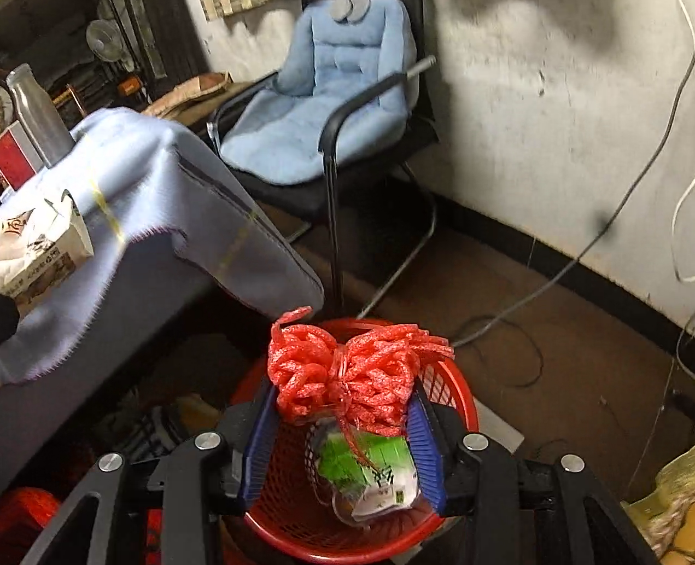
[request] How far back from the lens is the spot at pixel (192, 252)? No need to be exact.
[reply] 212 millimeters
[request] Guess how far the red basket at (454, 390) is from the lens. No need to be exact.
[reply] 247 millimeters
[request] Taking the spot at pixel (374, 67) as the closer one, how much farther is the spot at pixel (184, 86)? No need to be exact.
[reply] 558 millimeters
